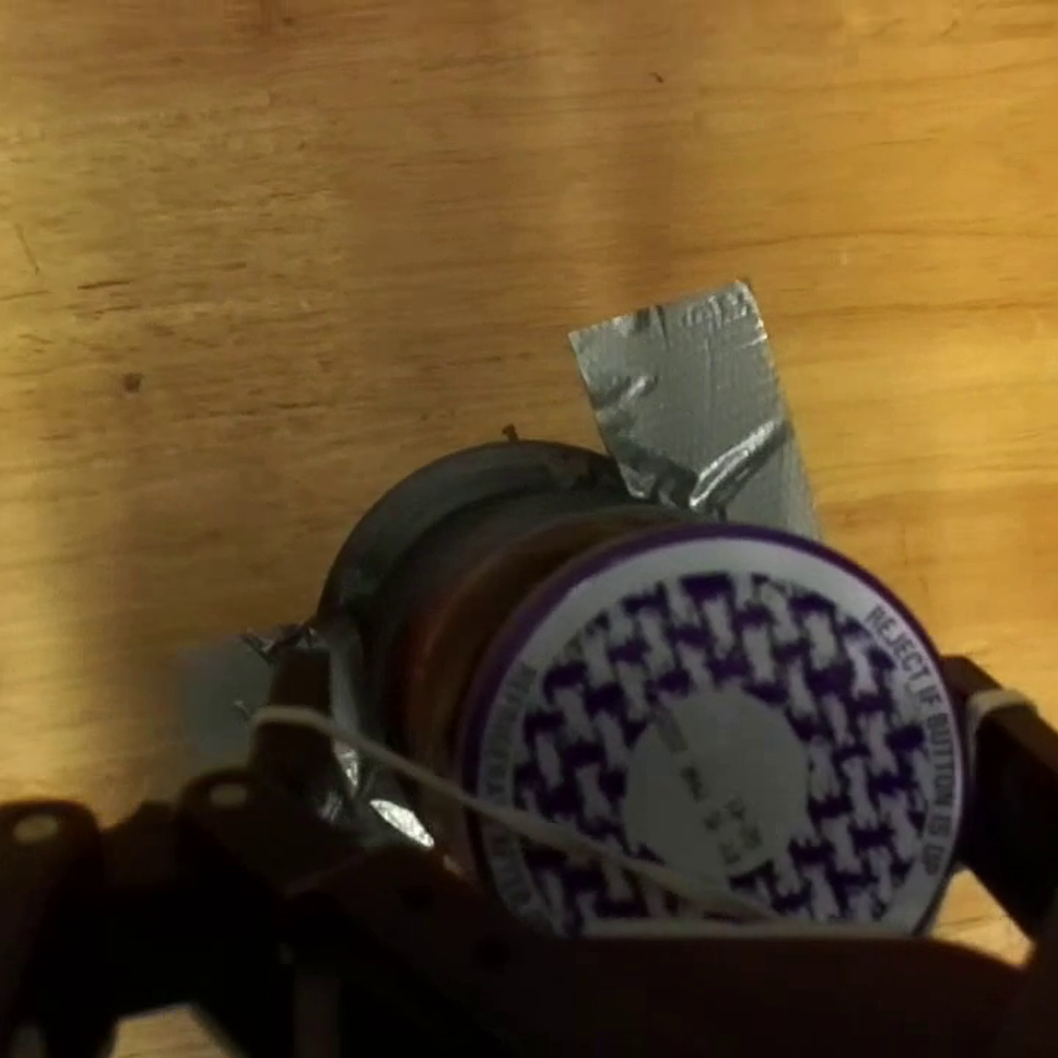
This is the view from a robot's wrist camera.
Edge to edge, the purple-patterned lid at [714, 717] spans 62 mm.
From the viewpoint of this photo, the purple-patterned lid at [714, 717] is 136 mm away.
